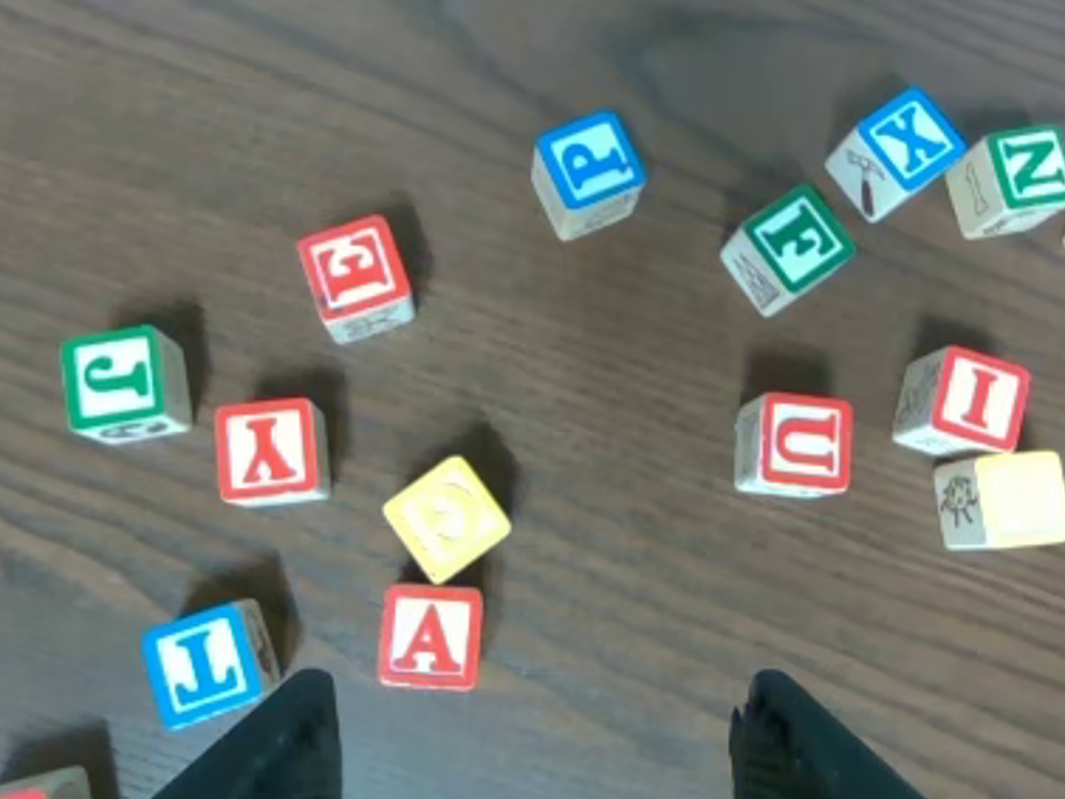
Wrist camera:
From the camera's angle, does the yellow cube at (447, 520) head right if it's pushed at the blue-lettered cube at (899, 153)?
yes
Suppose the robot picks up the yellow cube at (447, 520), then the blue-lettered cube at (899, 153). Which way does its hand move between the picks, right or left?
right
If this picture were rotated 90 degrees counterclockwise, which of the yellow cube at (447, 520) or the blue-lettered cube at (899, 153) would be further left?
the blue-lettered cube
